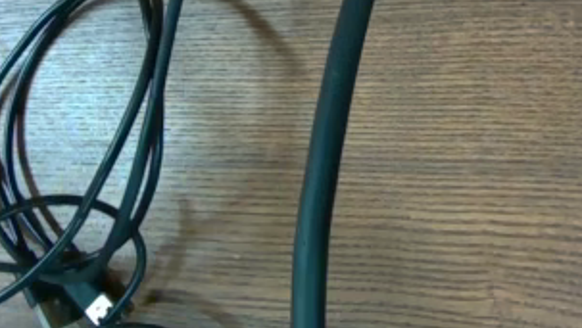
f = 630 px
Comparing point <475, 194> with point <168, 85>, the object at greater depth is point <168, 85>.
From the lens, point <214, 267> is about 8.9 inches away.
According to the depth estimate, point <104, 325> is 9.2 inches from the camera.
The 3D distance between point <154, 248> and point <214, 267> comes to 1.0 inches.
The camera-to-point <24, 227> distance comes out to 9.8 inches.
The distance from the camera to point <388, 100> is 8.1 inches.
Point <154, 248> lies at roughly 9.1 inches from the camera.
